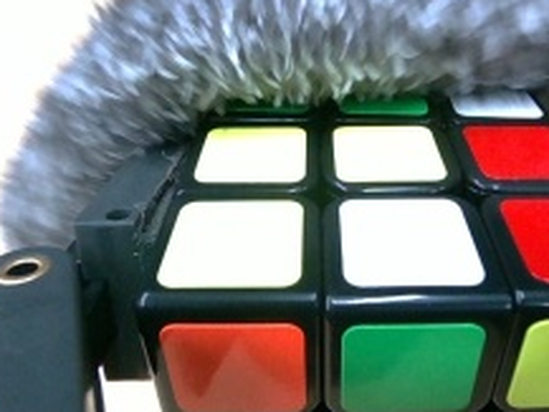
the surface at 312,56/the surface at 125,226 closer to camera ... surface at 125,226
Euclidean distance the surface at 476,367 to the surface at 125,226 (inches) ... 1.9
farthest of the surface at 279,104 and the surface at 431,365 ... surface at 279,104
the surface at 476,367 depth from viewpoint (inches) ... 2.7
